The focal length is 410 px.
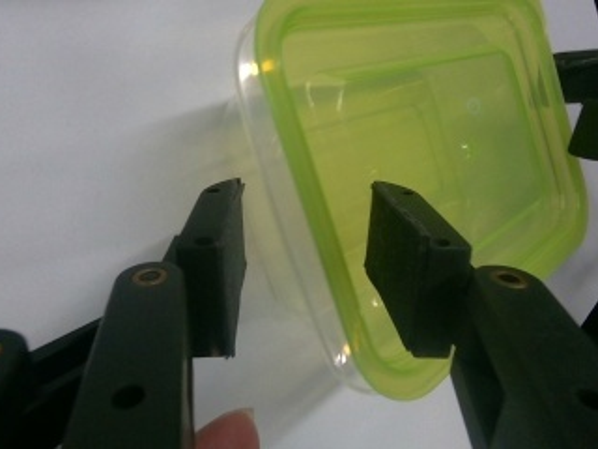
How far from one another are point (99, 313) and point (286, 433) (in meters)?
0.078

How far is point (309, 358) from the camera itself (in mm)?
152

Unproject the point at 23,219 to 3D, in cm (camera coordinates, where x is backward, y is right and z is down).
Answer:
(-10.2, -7.2, -0.1)

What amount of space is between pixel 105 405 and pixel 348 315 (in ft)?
0.193

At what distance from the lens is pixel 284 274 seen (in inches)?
5.90

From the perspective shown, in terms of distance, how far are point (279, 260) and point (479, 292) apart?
8.5cm

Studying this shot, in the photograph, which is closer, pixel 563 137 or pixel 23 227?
pixel 23 227

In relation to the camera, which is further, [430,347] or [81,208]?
[81,208]

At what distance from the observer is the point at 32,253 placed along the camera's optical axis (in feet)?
0.337

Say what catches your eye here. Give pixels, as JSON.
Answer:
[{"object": "box", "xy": [415, 188]}]

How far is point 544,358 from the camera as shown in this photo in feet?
0.186

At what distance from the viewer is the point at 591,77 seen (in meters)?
0.193

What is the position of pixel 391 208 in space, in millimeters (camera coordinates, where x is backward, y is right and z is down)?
(-95, 21, -4)

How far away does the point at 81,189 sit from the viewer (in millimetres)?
111

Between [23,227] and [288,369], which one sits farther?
[288,369]

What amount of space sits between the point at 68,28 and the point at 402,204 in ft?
0.347

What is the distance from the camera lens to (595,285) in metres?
0.312

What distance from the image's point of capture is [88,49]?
0.116 meters
